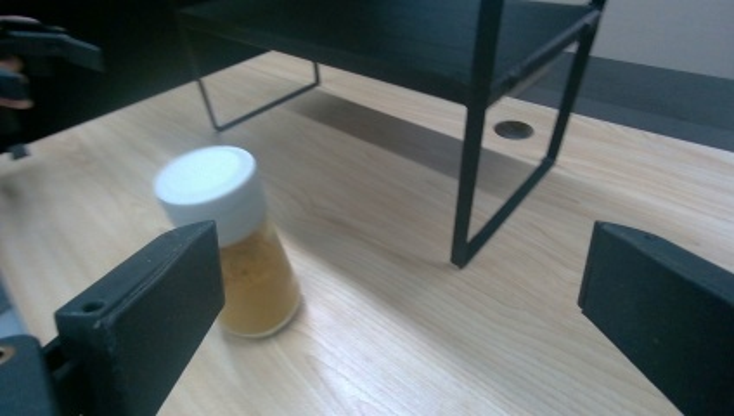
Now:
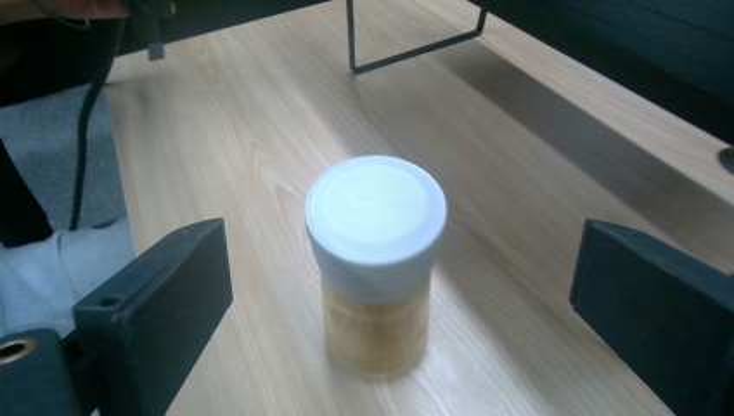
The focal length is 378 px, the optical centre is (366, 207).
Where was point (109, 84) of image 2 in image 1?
out of view
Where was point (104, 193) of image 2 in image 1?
out of view
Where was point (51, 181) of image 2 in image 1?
out of view
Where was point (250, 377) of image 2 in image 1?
hidden
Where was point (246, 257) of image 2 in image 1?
hidden
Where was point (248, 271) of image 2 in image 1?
hidden
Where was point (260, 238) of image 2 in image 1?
hidden
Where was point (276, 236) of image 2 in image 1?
hidden
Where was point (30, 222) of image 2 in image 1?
out of view
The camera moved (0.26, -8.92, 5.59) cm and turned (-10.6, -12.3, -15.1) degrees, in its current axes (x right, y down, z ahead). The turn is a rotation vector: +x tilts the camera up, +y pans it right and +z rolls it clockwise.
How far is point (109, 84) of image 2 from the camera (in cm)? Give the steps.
In image 1: out of view, so can't triangulate
Depth ≈ 60.5 cm
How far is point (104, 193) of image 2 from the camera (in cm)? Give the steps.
In image 1: out of view, so can't triangulate
Depth ≈ 120.2 cm
